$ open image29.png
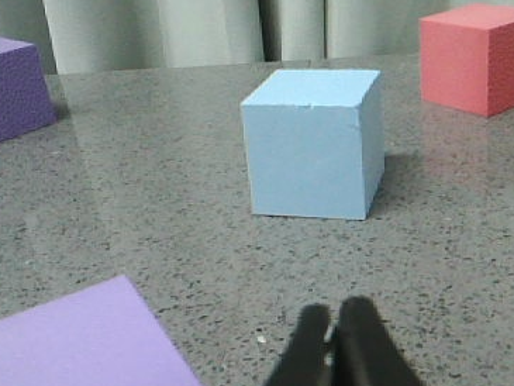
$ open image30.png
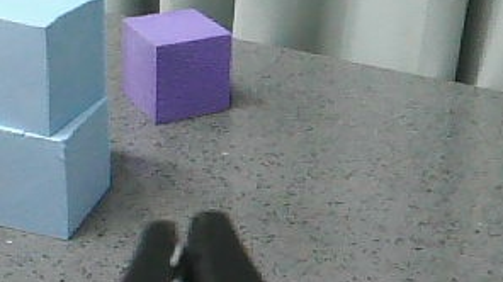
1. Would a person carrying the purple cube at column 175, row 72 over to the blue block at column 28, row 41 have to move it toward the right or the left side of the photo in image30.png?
Left
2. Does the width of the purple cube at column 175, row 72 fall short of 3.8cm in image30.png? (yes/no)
No
